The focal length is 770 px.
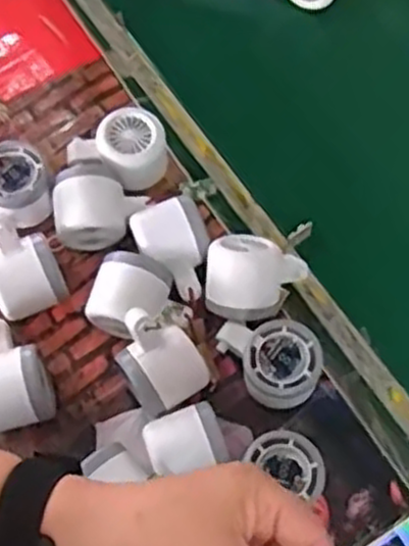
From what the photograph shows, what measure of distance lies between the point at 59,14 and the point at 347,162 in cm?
33.5

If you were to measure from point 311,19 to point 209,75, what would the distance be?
4.87 inches

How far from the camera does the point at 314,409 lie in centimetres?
60.5

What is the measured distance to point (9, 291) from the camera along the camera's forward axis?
60.5cm

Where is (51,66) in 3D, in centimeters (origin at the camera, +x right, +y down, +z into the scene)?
(-15.4, -20.7, 78.6)

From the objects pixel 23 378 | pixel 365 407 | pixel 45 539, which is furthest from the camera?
pixel 365 407

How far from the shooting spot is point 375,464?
1.929 feet

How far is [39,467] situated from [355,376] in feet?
1.12

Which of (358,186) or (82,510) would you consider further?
(358,186)

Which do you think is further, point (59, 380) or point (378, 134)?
point (378, 134)

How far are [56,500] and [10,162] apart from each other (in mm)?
378

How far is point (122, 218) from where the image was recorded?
25.09 inches

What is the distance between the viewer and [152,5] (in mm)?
865

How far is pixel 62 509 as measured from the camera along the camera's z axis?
1.066 ft

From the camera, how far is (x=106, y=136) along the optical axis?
25.74 inches

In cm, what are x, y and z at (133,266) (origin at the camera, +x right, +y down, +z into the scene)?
(-5.6, -0.4, 60.2)

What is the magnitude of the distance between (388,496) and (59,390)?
267 millimetres

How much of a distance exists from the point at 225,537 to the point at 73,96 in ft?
1.66

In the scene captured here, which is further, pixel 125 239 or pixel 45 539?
pixel 125 239

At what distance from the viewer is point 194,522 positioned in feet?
1.04

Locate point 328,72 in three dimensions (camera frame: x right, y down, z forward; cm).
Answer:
(13.2, -21.2, 83.2)

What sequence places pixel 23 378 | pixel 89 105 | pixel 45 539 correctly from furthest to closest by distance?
1. pixel 89 105
2. pixel 23 378
3. pixel 45 539

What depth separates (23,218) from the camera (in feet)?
2.10
